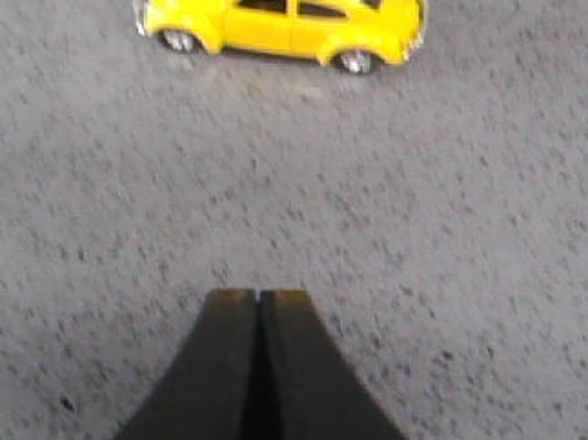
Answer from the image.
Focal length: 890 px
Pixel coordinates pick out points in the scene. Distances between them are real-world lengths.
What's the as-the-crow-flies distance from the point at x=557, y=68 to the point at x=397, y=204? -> 9.0 cm
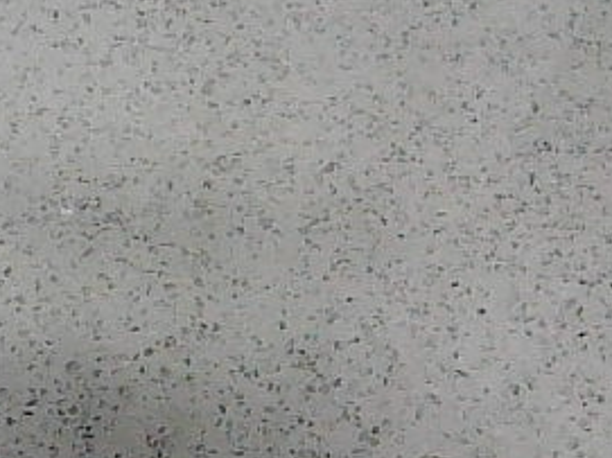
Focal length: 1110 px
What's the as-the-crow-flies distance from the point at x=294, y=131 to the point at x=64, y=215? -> 7.9 cm
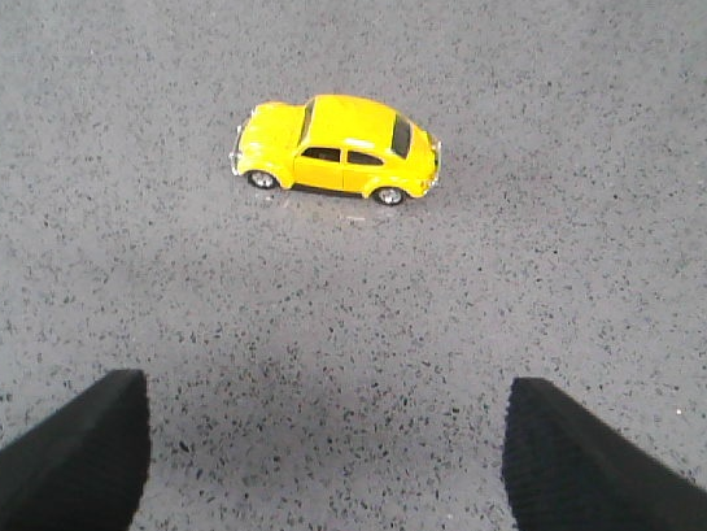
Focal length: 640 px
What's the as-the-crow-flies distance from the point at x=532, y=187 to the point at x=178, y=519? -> 24.4 cm
